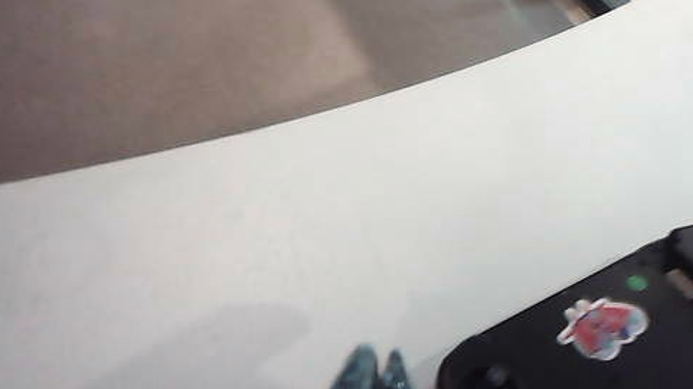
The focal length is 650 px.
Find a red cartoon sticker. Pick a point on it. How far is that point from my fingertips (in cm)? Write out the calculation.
Where the fingertips would meet: pixel (377, 377), depth ≈ 9.5 cm
Red cartoon sticker: pixel (600, 326), depth ≈ 34.9 cm
Ahead = object depth - fingertip depth = 34.9 - 9.5 = 25.4 cm
Right of the fingertips ≈ 9.3 cm
Down from the fingertips ≈ 7.4 cm
Total distance = √(ahead² + right² + down²) = √(25.4² + 9.3² + 7.4²) = 28.0 cm
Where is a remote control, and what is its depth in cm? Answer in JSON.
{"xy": [690, 322], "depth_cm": 35.6}
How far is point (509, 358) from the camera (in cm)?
32.5
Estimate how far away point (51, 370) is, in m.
0.318
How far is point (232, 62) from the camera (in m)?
1.608
